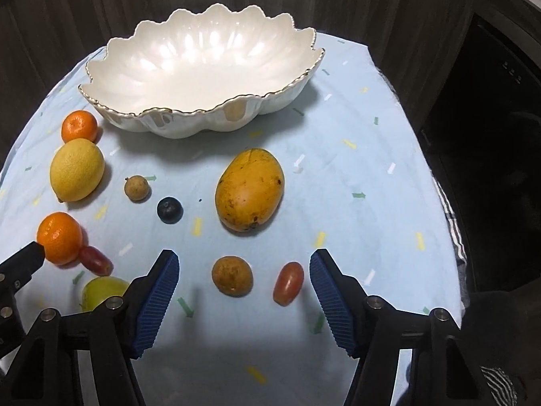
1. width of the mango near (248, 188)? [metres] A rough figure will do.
About 0.05m
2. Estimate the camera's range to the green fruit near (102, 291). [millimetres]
About 124mm
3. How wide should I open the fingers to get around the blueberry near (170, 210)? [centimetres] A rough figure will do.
About 2cm
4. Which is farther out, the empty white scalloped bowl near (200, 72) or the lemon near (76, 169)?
The empty white scalloped bowl
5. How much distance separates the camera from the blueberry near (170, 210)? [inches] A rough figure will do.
About 8in
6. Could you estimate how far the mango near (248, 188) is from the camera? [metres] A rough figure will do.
About 0.17m
